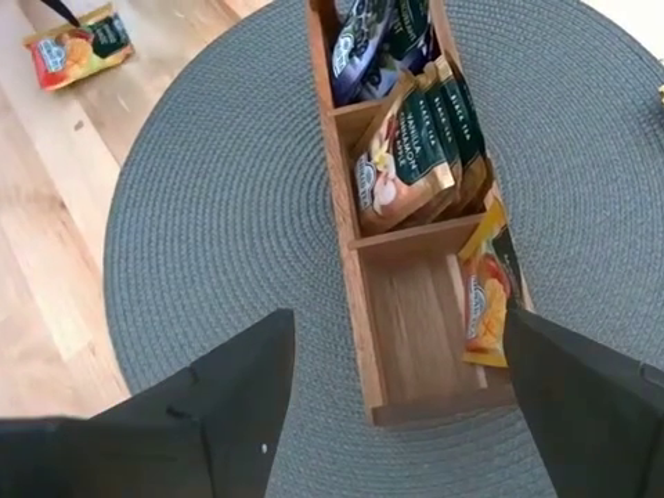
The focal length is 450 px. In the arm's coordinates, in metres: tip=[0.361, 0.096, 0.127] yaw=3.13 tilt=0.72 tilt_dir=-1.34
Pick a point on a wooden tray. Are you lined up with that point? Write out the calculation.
Wooden tray: at (422, 385)
Going straight down, the gripper lands at: (432, 370)
Offset right in the picture ≈ -0.005 m
Offset up in the picture ≈ -0.007 m
Picture right, in the arm's axes = (cos(yaw), sin(yaw)) = (cos(3.13), sin(3.13)) = (-1.000, 0.012)
Picture up, in the arm's axes = (-sin(yaw), cos(yaw)) = (-0.012, -1.000)
Move = offset right × picture right + offset up × picture up = -0.005 × (-1.000, 0.012) + (-0.007) × (-0.012, -1.000) = (0.005, 0.007) m
Goal = tip + move = (0.361, 0.096) + (0.005, 0.007) = (0.366, 0.103) m
Distance to move = √(0.005² + 0.007²) = 0.009 m
Lined up (within 0.02 m)? 0.009 < 0.02, so yes
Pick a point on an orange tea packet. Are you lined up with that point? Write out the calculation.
Orange tea packet: at (486, 256)
Going straight down, the gripper lands at: (432, 370)
Offset right in the picture ≈ 0.028 m
Offset up in the picture ≈ 0.046 m
Picture right, in the arm's axes = (cos(yaw), sin(yaw)) = (cos(3.13), sin(3.13)) = (-1.000, 0.012)
Picture up, in the arm's axes = (-sin(yaw), cos(yaw)) = (-0.012, -1.000)
Move = offset right × picture right + offset up × picture up = 0.028 × (-1.000, 0.012) + 0.046 × (-0.012, -1.000) = (-0.029, -0.046) m
Goal = tip + move = (0.361, 0.096) + (-0.029, -0.046) = (0.332, 0.050) m
Distance to move = √((-0.029)² + (-0.046)²) = 0.054 m
Lined up (within 0.02 m)? 0.054 ≥ 0.02, so no
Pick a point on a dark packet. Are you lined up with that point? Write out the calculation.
Dark packet: at (367, 21)
Going straight down, the gripper lands at: (432, 370)
Offset right in the picture ≈ -0.023 m
Offset up in the picture ≈ 0.174 m
Picture right, in the arm's axes = (cos(yaw), sin(yaw)) = (cos(3.13), sin(3.13)) = (-1.000, 0.012)
Picture up, in the arm's axes = (-sin(yaw), cos(yaw)) = (-0.012, -1.000)
Move = offset right × picture right + offset up × picture up = -0.023 × (-1.000, 0.012) + 0.174 × (-0.012, -1.000) = (0.021, -0.174) m
Goal = tip + move = (0.361, 0.096) + (0.021, -0.174) = (0.382, -0.078) m
Distance to move = √(0.021² + (-0.174)²) = 0.175 m
Lined up (within 0.02 m)? 0.175 ≥ 0.02, so no
